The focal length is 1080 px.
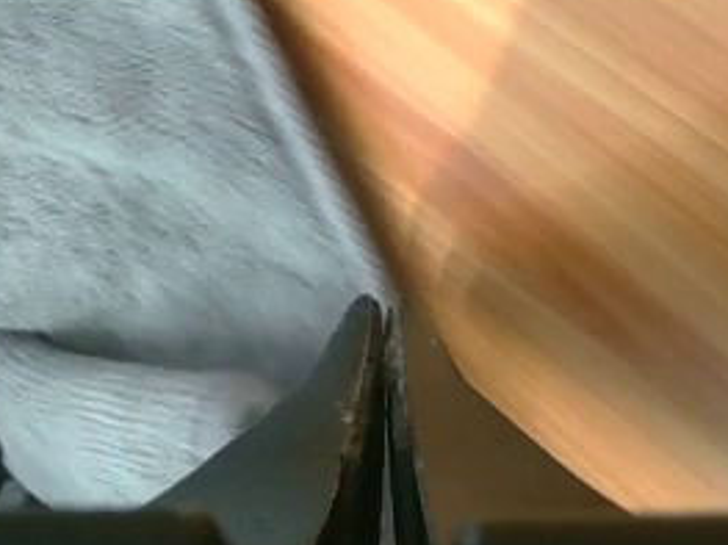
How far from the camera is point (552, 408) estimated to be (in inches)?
6.02

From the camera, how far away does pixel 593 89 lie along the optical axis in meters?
0.11

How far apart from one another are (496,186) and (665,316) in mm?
26

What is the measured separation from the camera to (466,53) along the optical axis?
4.91 inches

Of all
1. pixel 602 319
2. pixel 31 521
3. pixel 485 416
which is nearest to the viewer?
pixel 31 521

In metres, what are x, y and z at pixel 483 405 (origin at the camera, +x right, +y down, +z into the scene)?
(0.011, 0.012, 0.103)

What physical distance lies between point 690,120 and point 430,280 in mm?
58

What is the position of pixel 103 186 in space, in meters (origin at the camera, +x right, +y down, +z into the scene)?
(-0.042, -0.014, 0.176)

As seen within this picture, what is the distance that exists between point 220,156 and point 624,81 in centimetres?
6.7

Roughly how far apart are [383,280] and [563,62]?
0.157ft

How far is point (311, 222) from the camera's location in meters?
0.15

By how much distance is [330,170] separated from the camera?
0.487 ft

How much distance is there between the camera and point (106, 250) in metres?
0.18

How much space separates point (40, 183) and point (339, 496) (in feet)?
0.39

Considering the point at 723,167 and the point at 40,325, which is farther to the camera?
the point at 40,325

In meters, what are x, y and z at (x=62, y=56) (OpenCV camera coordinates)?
(-0.047, -0.034, 0.166)

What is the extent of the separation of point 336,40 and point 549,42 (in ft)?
0.12

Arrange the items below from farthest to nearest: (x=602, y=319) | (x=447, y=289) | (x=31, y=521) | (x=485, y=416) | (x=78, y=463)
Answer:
(x=78, y=463) > (x=447, y=289) > (x=602, y=319) > (x=485, y=416) > (x=31, y=521)

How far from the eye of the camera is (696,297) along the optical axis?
0.395 ft

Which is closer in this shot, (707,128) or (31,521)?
(31,521)

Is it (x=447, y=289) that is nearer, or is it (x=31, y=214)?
(x=447, y=289)

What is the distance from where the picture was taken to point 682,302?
0.402 feet

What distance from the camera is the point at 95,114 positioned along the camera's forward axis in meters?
0.17
